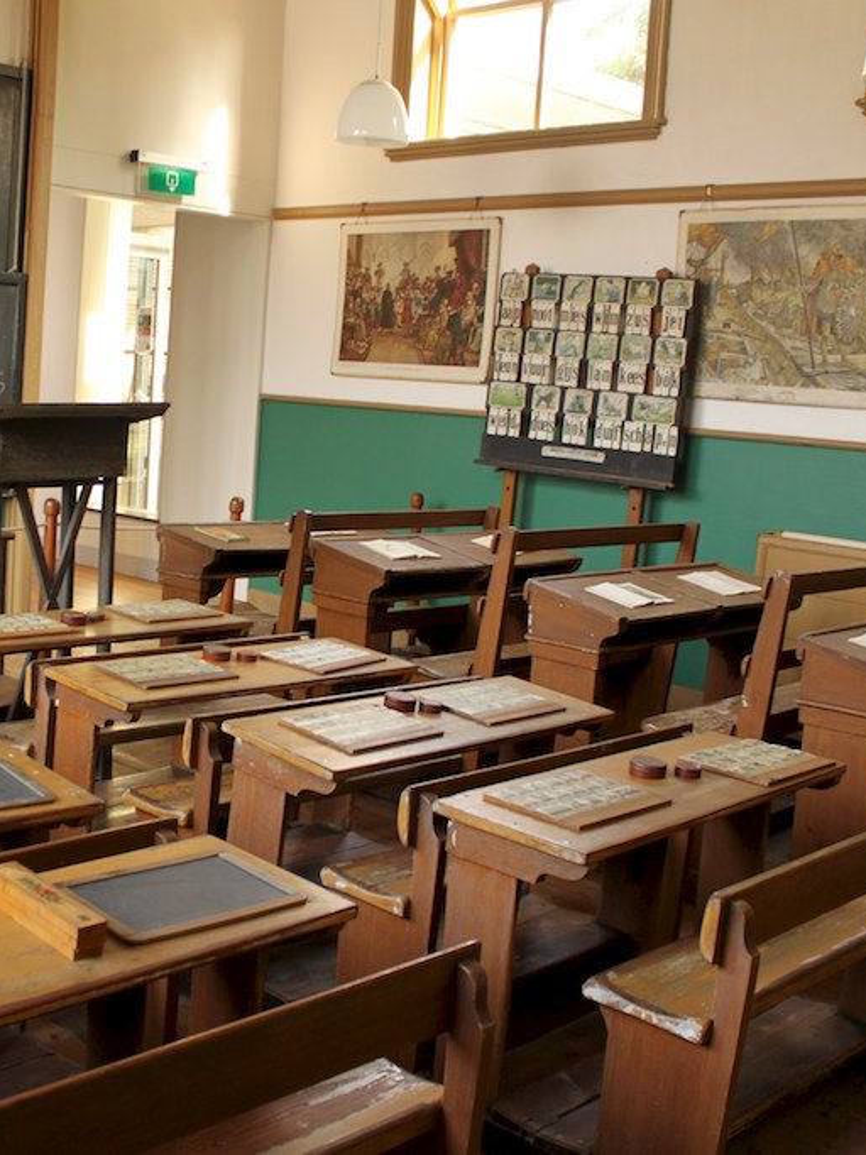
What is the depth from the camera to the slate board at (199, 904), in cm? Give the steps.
Edge pixels: (64, 887), (304, 897)
Real size across the view ≈ 38.2 cm
Size in pixels = √((304 − 64)² + (897 − 887)²) = 240 px
Focal length ≈ 1470 px
Depth = focal length × real size ÷ size in pixels = 1470 × 38.2 ÷ 240 = 234.0 cm
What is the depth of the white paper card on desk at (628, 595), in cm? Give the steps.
Edge pixels: (584, 588), (673, 602)
Real size across the view ≈ 30.8 cm
Size in pixels = √((673 − 584)² + (602 − 588)²) = 90 px
Depth = focal length × real size ÷ size in pixels = 1470 × 30.8 ÷ 90 = 503.1 cm
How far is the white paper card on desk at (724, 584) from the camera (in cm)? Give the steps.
Edge pixels: (678, 575), (761, 589)
Real size across the view ≈ 32.4 cm
Size in pixels = √((761 − 678)² + (589 − 575)²) = 84 px
Depth = focal length × real size ÷ size in pixels = 1470 × 32.4 ÷ 84 = 567.0 cm
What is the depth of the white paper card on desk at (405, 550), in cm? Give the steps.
Edge pixels: (359, 543), (441, 557)
Real size across the view ≈ 32.8 cm
Size in pixels = √((441 − 359)² + (557 − 543)²) = 83 px
Depth = focal length × real size ÷ size in pixels = 1470 × 32.8 ÷ 83 = 580.9 cm
